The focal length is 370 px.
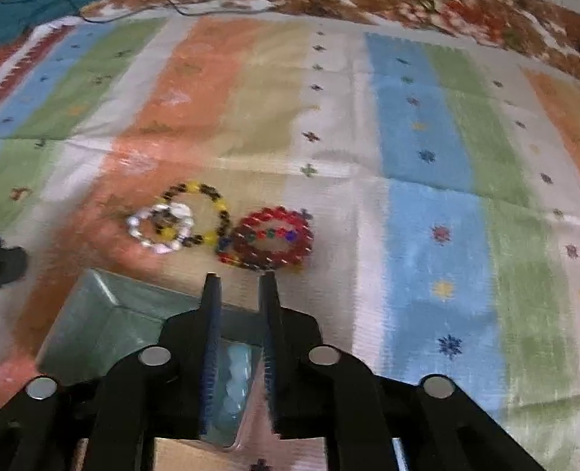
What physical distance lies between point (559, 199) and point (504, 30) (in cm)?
51.4

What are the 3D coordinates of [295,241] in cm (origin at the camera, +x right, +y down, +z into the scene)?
(0.6, 0.6, 33.9)

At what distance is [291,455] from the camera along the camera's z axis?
0.228 meters

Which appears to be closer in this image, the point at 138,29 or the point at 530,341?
the point at 530,341

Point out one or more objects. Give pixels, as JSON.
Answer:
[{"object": "pale blue bead bracelet", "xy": [238, 377]}]

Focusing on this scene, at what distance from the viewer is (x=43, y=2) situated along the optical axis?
2.016 ft

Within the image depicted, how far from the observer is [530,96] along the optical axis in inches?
21.10

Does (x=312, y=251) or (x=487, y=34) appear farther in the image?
(x=487, y=34)

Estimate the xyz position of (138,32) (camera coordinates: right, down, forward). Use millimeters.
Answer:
(-278, -381, 577)

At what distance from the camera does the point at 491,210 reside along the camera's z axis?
375 millimetres

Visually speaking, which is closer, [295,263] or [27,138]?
[295,263]

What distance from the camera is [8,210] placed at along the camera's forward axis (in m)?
0.331

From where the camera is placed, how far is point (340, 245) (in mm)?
340

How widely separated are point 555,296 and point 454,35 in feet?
1.937

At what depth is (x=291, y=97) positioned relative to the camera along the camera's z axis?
469 mm

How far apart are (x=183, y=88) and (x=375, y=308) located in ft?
1.260

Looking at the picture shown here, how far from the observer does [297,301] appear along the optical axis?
307mm

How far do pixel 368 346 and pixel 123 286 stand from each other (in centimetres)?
19.3
